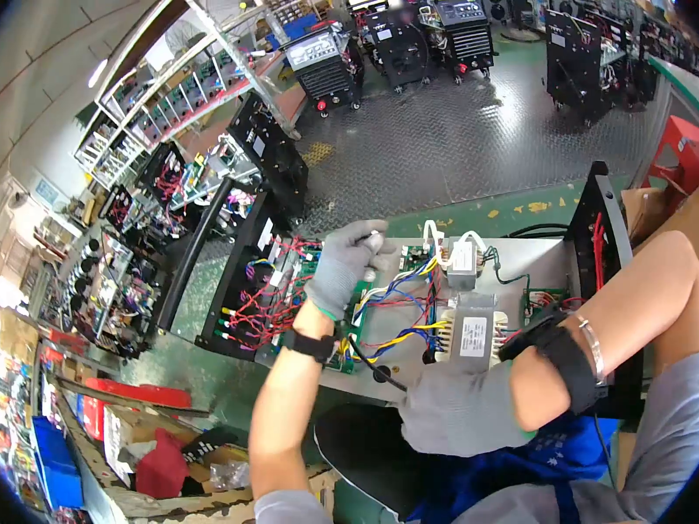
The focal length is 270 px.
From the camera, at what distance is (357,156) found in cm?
135.5

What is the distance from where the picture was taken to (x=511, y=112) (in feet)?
3.680

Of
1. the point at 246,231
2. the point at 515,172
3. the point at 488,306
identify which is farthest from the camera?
the point at 515,172

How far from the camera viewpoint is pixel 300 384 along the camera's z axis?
28.4 cm

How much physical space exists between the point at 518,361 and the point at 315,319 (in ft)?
0.719

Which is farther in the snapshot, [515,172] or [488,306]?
[515,172]

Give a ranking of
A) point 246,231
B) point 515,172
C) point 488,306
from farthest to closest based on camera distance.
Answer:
point 515,172
point 246,231
point 488,306

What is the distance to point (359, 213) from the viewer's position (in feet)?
3.782

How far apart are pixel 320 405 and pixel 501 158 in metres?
1.177

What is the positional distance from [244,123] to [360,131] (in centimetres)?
80.9

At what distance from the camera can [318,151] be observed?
1496mm

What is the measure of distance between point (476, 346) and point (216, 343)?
0.387 meters

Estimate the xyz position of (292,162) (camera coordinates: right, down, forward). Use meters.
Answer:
(-0.251, -0.436, 1.107)

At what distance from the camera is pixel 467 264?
1.285 ft

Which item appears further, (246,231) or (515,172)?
(515,172)

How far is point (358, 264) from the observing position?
1.088ft

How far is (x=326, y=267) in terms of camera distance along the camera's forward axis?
31.6 centimetres

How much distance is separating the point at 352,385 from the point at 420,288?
20.5cm

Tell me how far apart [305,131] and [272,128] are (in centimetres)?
77.8

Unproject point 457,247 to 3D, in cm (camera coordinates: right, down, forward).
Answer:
(17.3, -2.2, 40.6)

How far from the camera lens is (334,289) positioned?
31.2 cm

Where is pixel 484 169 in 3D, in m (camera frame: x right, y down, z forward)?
(0.581, -0.389, 0.999)
